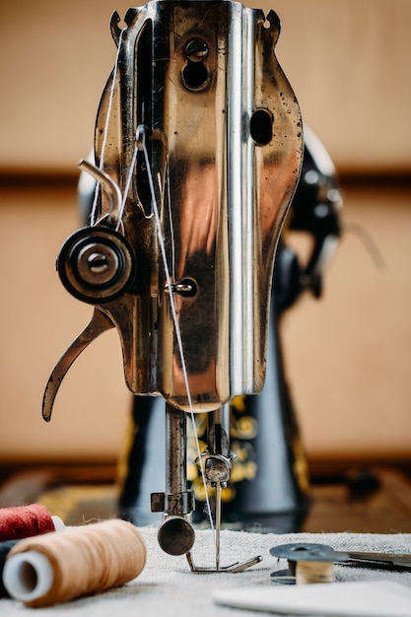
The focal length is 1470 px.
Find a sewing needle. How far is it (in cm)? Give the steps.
Position in the image: (218, 523)
Opposite edges: (217, 571), (218, 482)
Size in the image = √((218 - 217)² + (571 - 482)²) = 89 px
Actual size ≈ 2.6 cm
Distance = focal length · actual size / size in the image = 1470 · 2.6 / 89 = 42.9 cm
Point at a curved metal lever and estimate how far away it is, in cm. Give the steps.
Position in the image: (71, 357)
Opposite edges: (42, 416), (102, 312)
Size in the image = √((102 - 42)² + (416 - 312)²) = 120 px
Actual size ≈ 3.5 cm
Distance = focal length · actual size / size in the image = 1470 · 3.5 / 120 = 42.9 cm
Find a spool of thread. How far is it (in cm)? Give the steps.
Position in the image: (308, 562)
Opposite edges: (271, 554), (347, 558)
Size in the image = √((347 - 271)² + (558 - 554)²) = 76 px
Actual size ≈ 2.1 cm
Distance = focal length · actual size / size in the image = 1470 · 2.1 / 76 = 40.6 cm
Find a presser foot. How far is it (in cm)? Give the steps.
Position in the image: (223, 568)
Opposite edges: (190, 567), (261, 560)
Size in the image = √((261 - 190)² + (567 - 560)²) = 71 px
Actual size ≈ 2.1 cm
Distance = focal length · actual size / size in the image = 1470 · 2.1 / 71 = 43.5 cm
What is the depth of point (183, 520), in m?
0.423
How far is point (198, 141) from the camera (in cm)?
42.7
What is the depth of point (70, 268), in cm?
41.3
